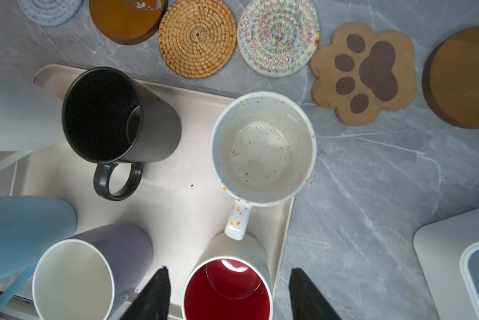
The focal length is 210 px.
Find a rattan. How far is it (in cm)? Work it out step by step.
Location: (198, 24)
Opposite edges: (171, 68), (224, 3)
Size in the image = sqrt((224 - 171)**2 + (68 - 3)**2) = 84 px
True size ~ 10.6 cm
Distance from the camera = focal length * true size / size in the image = 210 * 10.6 / 84 = 26.5 cm
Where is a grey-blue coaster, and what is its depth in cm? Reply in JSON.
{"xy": [50, 1], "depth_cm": 30.3}
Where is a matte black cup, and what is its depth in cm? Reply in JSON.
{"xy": [116, 123], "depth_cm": 24.9}
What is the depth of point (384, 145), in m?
0.255
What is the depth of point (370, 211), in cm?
25.6
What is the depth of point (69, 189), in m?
0.295
